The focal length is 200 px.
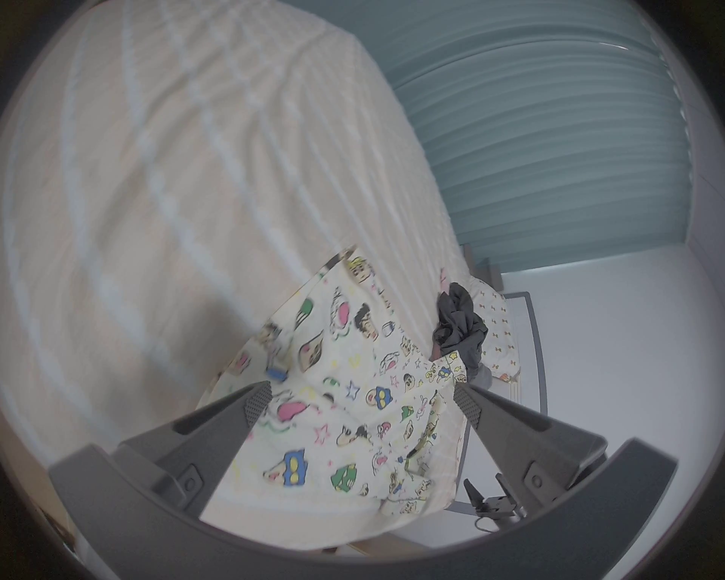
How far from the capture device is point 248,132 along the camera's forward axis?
17.2 centimetres

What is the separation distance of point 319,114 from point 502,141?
128.6 cm

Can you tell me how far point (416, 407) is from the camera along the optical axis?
38.8cm

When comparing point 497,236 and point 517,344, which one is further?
point 497,236

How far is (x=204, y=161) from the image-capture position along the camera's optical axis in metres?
0.136

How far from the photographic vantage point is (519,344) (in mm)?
1049

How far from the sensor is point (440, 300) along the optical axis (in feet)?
2.041

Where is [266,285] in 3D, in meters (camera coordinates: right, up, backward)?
(-0.096, 0.005, -0.189)

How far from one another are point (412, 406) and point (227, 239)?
43.7cm

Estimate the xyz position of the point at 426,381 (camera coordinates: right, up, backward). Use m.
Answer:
(0.159, -0.223, -0.437)

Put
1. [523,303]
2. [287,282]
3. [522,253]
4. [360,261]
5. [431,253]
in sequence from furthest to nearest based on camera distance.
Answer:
1. [522,253]
2. [523,303]
3. [431,253]
4. [360,261]
5. [287,282]

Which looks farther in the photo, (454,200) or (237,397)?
(454,200)

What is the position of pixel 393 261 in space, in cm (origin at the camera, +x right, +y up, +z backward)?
(6.9, 6.1, -41.3)

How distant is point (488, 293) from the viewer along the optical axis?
1.180 meters

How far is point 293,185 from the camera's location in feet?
0.739

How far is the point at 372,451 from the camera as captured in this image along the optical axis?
0.242 m

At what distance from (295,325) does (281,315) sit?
19 millimetres

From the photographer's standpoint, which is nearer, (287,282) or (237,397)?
(237,397)

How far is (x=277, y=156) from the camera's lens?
8.10 inches

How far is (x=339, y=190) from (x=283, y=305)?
21.1 centimetres

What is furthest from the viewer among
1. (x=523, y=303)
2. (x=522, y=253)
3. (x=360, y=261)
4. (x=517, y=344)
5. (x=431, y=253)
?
(x=522, y=253)

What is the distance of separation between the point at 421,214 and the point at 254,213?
1.957 ft

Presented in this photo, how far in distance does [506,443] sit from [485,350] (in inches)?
43.55
